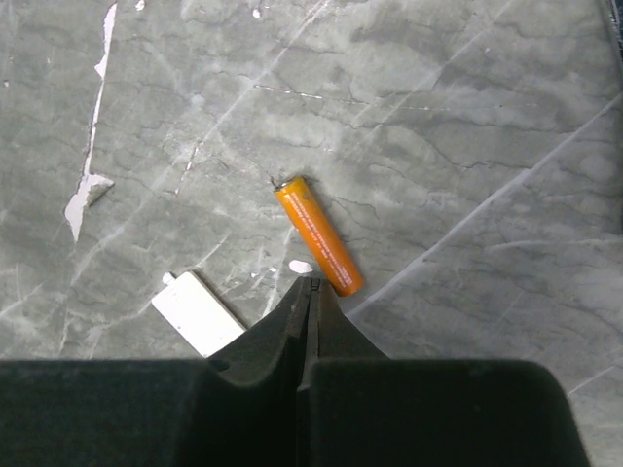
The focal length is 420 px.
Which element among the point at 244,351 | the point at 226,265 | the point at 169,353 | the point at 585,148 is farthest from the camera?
the point at 169,353

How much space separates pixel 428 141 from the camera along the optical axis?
12.6 cm

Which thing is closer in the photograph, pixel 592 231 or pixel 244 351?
pixel 244 351

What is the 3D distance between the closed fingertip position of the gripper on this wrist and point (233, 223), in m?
0.035

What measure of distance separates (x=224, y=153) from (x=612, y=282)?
0.133 m

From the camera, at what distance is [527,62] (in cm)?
11.3

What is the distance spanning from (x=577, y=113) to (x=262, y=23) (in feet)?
0.308

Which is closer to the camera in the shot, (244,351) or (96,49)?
(244,351)

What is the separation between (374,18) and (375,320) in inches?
3.90

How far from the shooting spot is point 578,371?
0.145 m

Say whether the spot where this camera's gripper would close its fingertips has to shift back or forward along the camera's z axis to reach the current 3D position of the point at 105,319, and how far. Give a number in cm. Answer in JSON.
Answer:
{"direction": "forward", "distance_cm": 3.0}

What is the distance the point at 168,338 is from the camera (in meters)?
0.176

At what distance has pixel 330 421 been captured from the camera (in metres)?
0.030

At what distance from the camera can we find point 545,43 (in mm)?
110

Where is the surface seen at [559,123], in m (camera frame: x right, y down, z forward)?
(0.071, -0.032, 0.117)

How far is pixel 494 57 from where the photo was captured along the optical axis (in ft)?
0.375

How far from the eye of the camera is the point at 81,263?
0.171 m

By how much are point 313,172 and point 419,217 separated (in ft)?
0.121

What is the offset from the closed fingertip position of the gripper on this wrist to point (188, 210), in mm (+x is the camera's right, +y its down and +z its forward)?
(-44, -26, 2)

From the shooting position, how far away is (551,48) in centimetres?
11.1

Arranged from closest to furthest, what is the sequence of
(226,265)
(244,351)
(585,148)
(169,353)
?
(244,351)
(585,148)
(226,265)
(169,353)

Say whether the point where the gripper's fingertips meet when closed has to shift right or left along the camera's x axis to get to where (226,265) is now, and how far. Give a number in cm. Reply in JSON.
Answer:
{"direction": "left", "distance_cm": 3.1}

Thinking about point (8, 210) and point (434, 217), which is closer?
point (434, 217)

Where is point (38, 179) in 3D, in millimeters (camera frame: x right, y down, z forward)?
(-101, -20, 160)

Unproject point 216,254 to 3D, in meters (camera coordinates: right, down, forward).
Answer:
(-0.035, 0.008, 0.156)

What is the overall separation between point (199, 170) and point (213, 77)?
0.031m

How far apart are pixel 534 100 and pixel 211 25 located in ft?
0.317
